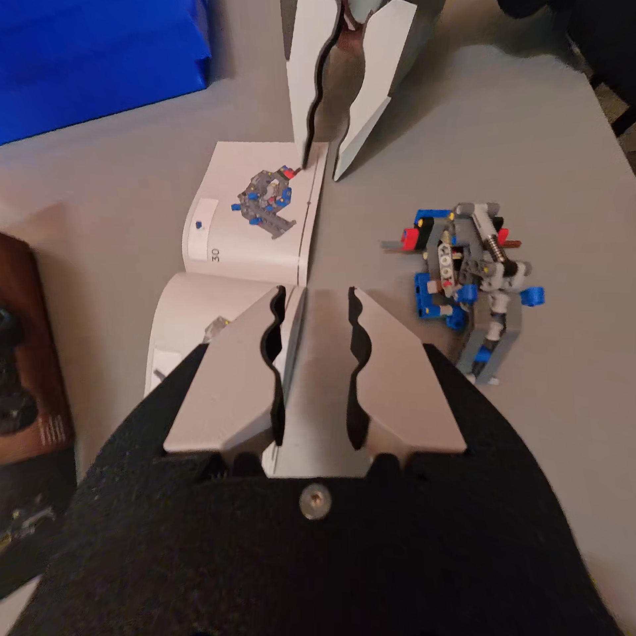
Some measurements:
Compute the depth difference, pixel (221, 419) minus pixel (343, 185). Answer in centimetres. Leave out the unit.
-15.5
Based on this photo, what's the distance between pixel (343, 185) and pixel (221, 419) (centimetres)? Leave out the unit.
21.2
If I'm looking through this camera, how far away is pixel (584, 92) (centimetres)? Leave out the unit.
21.3
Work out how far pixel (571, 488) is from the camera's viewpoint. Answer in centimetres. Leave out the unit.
16.3
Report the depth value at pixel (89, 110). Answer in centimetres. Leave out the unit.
26.3
